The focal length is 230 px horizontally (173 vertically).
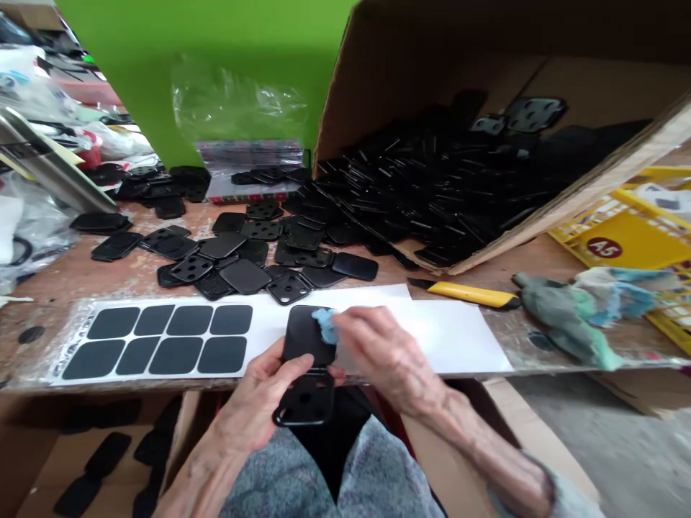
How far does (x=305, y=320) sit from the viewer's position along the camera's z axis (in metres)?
0.253

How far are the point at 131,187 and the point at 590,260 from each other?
1.021 metres

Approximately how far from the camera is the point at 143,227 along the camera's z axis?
419 millimetres

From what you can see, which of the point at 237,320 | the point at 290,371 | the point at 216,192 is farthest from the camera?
the point at 216,192

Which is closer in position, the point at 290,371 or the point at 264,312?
the point at 290,371

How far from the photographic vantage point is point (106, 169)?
489mm

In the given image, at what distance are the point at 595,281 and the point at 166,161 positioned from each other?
92.5 centimetres

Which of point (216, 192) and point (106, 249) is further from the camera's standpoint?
point (216, 192)

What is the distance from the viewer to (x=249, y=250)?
39.7 cm

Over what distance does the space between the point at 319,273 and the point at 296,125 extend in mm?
458

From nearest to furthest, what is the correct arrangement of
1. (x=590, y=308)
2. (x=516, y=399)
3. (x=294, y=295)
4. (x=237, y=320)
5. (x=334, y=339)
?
1. (x=334, y=339)
2. (x=237, y=320)
3. (x=294, y=295)
4. (x=590, y=308)
5. (x=516, y=399)

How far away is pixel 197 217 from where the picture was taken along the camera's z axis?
460 mm

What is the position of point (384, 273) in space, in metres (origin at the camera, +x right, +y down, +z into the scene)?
(0.068, 0.034, 0.418)

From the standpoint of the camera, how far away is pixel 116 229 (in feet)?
1.319

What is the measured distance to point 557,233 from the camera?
556 millimetres

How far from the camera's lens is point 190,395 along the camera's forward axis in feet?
1.171

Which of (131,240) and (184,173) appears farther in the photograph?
(184,173)

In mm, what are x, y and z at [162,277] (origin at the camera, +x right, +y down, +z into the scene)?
(-300, 40, 335)

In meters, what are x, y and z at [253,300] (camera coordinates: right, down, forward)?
(-0.140, 0.085, 0.332)

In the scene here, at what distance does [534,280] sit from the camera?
1.453 ft

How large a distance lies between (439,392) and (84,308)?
1.537 ft

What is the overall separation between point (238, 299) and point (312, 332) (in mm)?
150

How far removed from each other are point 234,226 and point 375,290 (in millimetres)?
328
